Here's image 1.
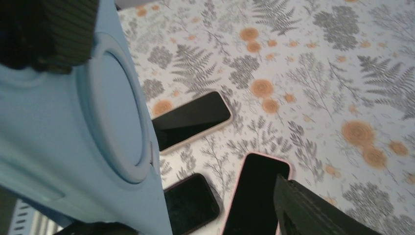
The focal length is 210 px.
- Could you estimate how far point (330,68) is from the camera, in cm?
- About 39.3cm.
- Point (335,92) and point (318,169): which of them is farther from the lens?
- Point (335,92).
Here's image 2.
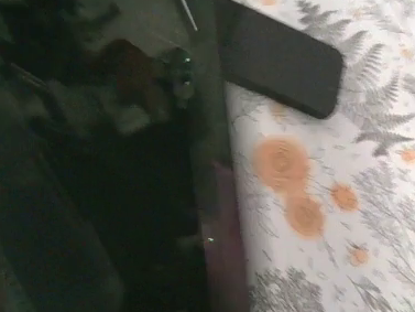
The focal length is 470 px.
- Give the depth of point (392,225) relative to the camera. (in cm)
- About 35.5cm.
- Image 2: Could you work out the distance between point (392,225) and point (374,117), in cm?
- About 9.5cm.
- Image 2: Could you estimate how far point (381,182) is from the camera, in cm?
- About 36.8cm.
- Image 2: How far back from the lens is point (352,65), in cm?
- About 40.9cm.
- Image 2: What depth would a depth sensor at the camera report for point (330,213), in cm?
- About 34.4cm.
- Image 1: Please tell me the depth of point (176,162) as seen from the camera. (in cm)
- About 36.1cm.
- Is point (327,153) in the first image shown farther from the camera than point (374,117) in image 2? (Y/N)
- N.
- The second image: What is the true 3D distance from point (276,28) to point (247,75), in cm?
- About 5.8cm.
